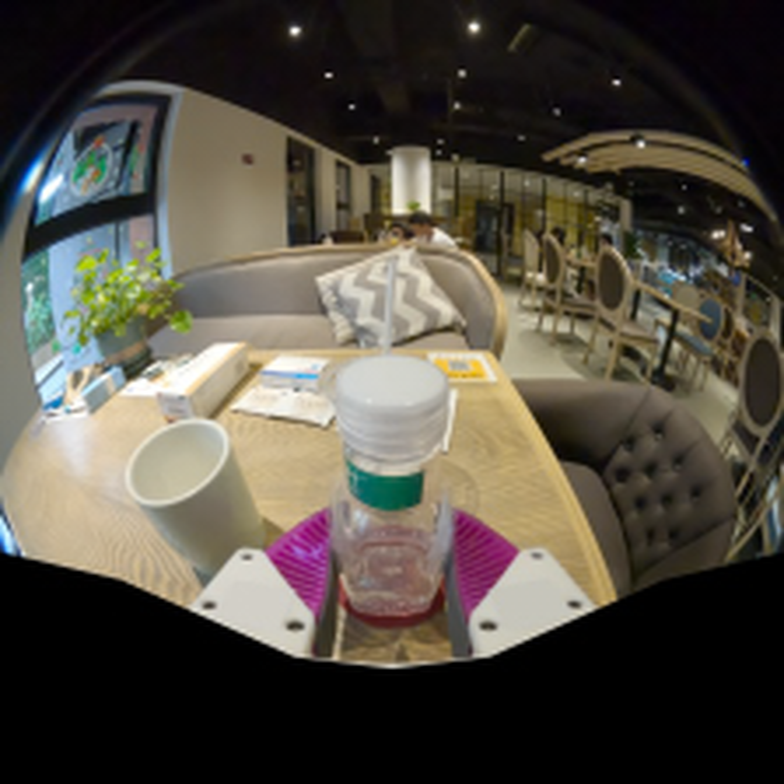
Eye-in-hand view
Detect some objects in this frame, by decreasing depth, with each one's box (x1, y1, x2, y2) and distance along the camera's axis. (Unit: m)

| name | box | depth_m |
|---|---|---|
| green potted plant | [623, 231, 644, 259] | 3.917 |
| wooden dining chair | [518, 228, 546, 308] | 2.967 |
| wooden dining chair | [536, 234, 595, 343] | 2.270 |
| wooden dining chair | [584, 248, 658, 382] | 1.644 |
| gray sofa | [147, 245, 508, 357] | 1.358 |
| zigzag patterned pillow | [332, 252, 466, 346] | 1.110 |
| yellow QR code card | [427, 354, 497, 382] | 0.486 |
| white tissue box | [259, 357, 329, 392] | 0.416 |
| white cup | [126, 420, 266, 578] | 0.195 |

